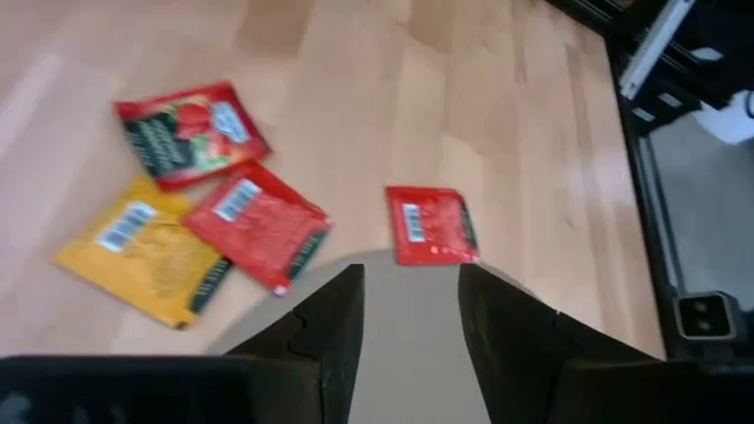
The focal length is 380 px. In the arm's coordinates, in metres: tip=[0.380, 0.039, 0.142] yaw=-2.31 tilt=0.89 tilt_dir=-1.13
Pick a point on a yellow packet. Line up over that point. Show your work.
Yellow packet: at (137, 253)
Going straight down, the gripper lands at: (295, 343)
Gap right in the picture ≈ -0.092 m
Gap up in the picture ≈ 0.040 m
Picture right, in the arm's axes = (cos(yaw), sin(yaw)) = (cos(-2.31), sin(-2.31)) = (-0.674, -0.739)
Picture up, in the arm's axes = (-sin(yaw), cos(yaw)) = (0.739, -0.674)
Move = gap right * picture right + gap up * picture up = -0.092 * (-0.674, -0.739) + 0.040 * (0.739, -0.674) = (0.092, 0.041) m
Target = tip + move = (0.380, 0.039) + (0.092, 0.041) = (0.472, 0.080) m
Distance to move = sqrt(0.092^2 + 0.041^2) = 0.101 m
Lined up before moving (within 0.02 m)? 0.101 >= 0.02, so no
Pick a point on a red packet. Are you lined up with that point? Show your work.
Red packet: at (432, 230)
Going straight down, the gripper lands at: (295, 343)
Gap right in the picture ≈ 0.100 m
Gap up in the picture ≈ 0.090 m
Picture right, in the arm's axes = (cos(yaw), sin(yaw)) = (cos(-2.31), sin(-2.31)) = (-0.674, -0.739)
Picture up, in the arm's axes = (-sin(yaw), cos(yaw)) = (0.739, -0.674)
Move = gap right * picture right + gap up * picture up = 0.100 * (-0.674, -0.739) + 0.090 * (0.739, -0.674) = (-0.001, -0.135) m
Target = tip + move = (0.380, 0.039) + (-0.001, -0.135) = (0.379, -0.096) m
Distance to move = sqrt((-0.001)^2 + (-0.135)^2) = 0.135 m
Lined up (within 0.02 m)? 0.135 >= 0.02, so no
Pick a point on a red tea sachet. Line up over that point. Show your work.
Red tea sachet: at (194, 137)
Going straight down, the gripper lands at: (295, 343)
Gap right in the picture ≈ -0.079 m
Gap up in the picture ≈ 0.120 m
Picture right, in the arm's axes = (cos(yaw), sin(yaw)) = (cos(-2.31), sin(-2.31)) = (-0.674, -0.739)
Picture up, in the arm's axes = (-sin(yaw), cos(yaw)) = (0.739, -0.674)
Move = gap right * picture right + gap up * picture up = -0.079 * (-0.674, -0.739) + 0.120 * (0.739, -0.674) = (0.142, -0.022) m
Target = tip + move = (0.380, 0.039) + (0.142, -0.022) = (0.522, 0.017) m
Distance to move = sqrt(0.142^2 + (-0.022)^2) = 0.144 m
Lined up before moving (within 0.02 m)? 0.144 >= 0.02, so no
